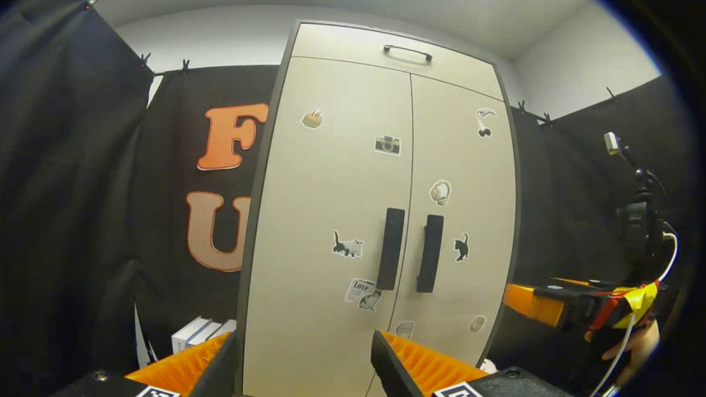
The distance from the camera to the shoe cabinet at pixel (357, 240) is 43.7 centimeters.
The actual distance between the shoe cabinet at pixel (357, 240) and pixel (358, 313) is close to 15.0 centimeters.
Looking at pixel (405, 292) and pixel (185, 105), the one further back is pixel (185, 105).
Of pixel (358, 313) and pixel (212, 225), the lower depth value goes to pixel (358, 313).
